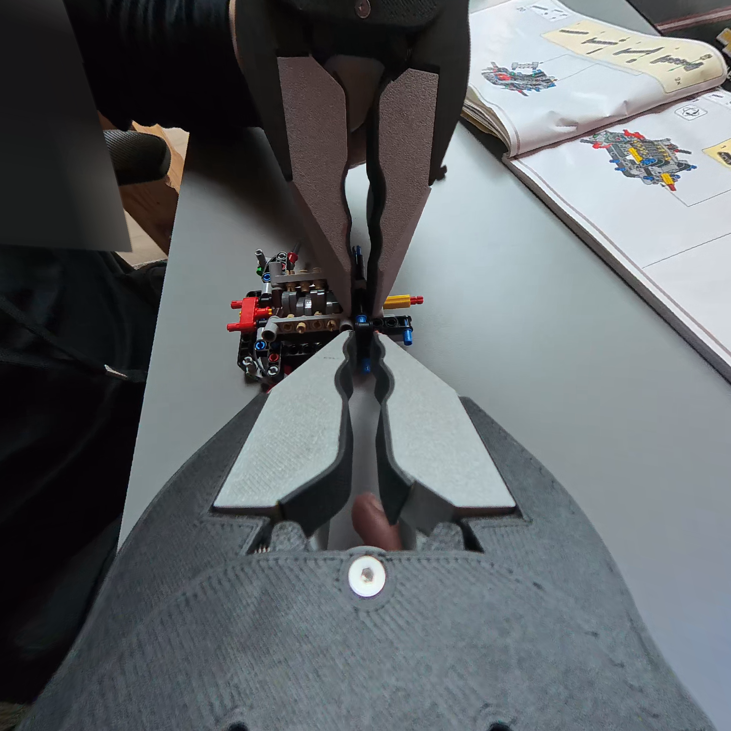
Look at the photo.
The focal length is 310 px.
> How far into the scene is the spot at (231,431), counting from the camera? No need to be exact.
3in from the camera.
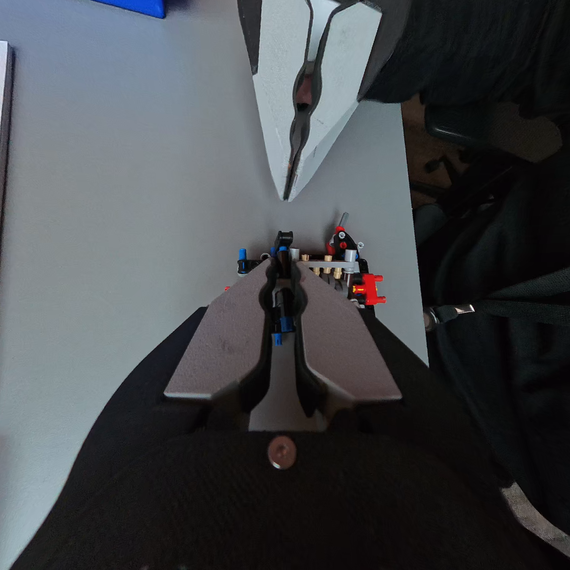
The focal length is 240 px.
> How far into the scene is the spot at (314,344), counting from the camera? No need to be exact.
3in from the camera.
